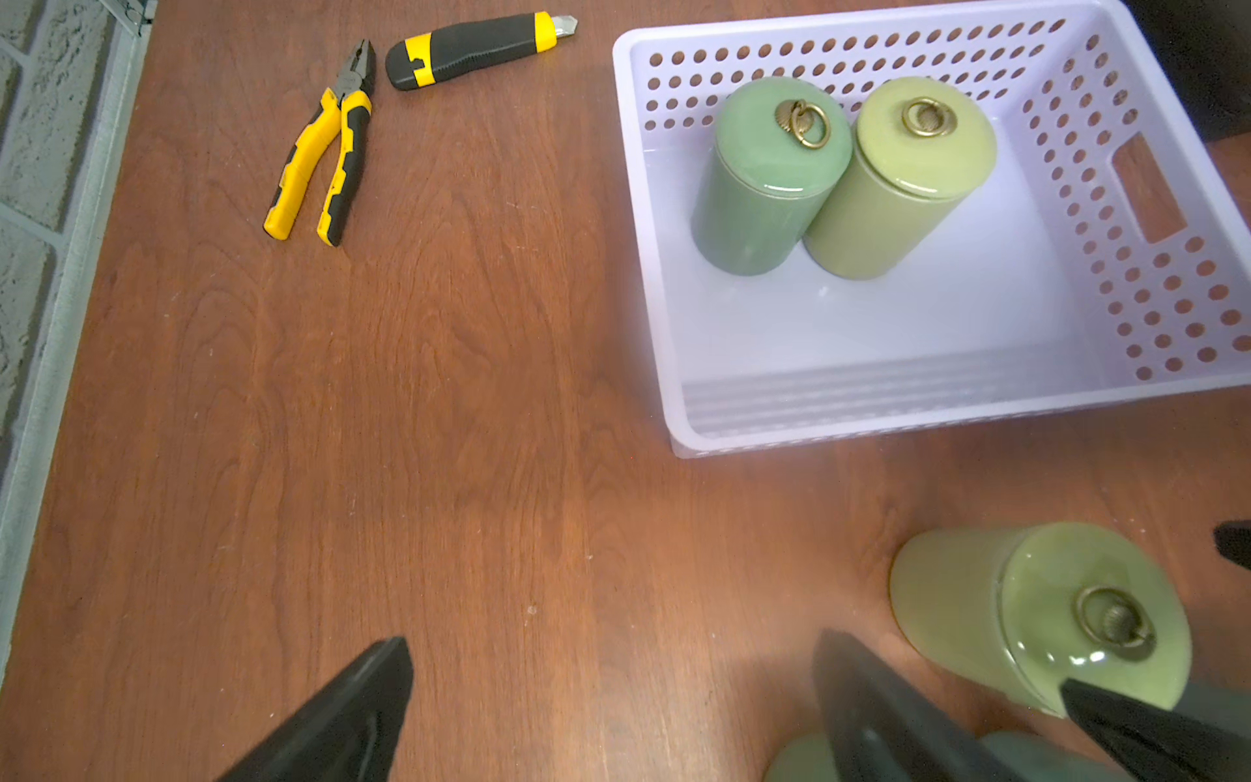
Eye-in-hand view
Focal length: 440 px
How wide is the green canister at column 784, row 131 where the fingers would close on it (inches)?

2.8 in

